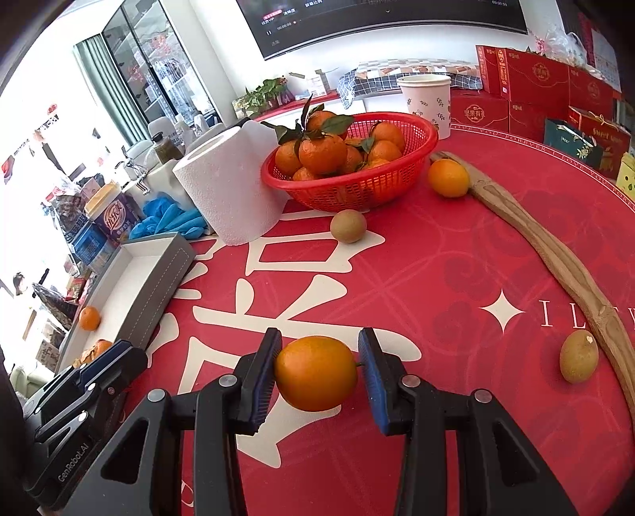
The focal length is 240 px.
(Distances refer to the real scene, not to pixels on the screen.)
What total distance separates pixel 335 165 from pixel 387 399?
0.564ft

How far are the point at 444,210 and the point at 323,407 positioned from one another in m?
0.169

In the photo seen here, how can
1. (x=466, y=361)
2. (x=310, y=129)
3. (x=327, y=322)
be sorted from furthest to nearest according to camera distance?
(x=310, y=129) → (x=327, y=322) → (x=466, y=361)

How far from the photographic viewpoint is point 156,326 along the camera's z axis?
0.661ft

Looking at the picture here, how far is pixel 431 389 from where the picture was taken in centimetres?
7.0

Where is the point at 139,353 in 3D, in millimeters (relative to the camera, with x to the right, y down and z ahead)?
(-118, 54, 121)

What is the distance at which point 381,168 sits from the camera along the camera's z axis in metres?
0.148

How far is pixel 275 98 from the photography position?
1.455m

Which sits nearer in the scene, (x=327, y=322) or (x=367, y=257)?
(x=327, y=322)

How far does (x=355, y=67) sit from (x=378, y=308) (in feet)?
5.763

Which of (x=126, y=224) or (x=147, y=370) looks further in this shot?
(x=126, y=224)

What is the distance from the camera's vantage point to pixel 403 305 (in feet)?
0.456

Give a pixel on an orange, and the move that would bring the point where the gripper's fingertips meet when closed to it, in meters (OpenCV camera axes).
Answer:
(315,373), offset (-0.003, 0.002, -0.042)

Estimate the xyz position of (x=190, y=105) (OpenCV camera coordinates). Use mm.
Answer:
(-1118, -1434, 1532)

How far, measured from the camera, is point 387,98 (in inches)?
44.69

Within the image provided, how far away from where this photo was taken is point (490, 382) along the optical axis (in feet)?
0.303

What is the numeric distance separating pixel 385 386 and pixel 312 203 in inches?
6.32

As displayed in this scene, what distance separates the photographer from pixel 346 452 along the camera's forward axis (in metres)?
0.096
